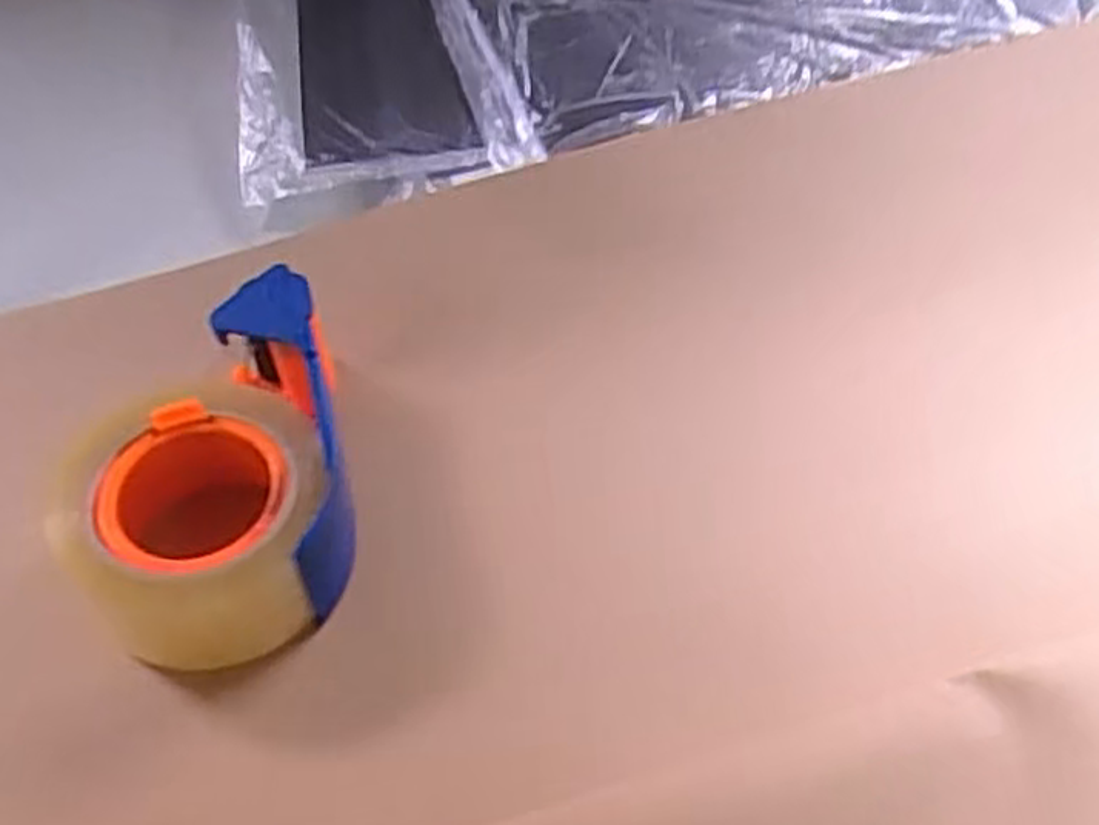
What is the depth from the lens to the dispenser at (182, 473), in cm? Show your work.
Edge pixels: (250, 278), (248, 663)
Physical size parallel to the image plane ≈ 16.2 cm
Apparent size = sqrt((250 - 248)^2 + (663 - 278)^2) = 385 px
Focal length ≈ 1100 px
Depth = focal length * physical size / apparent size = 1100 * 16.2 / 385 = 46.3 cm
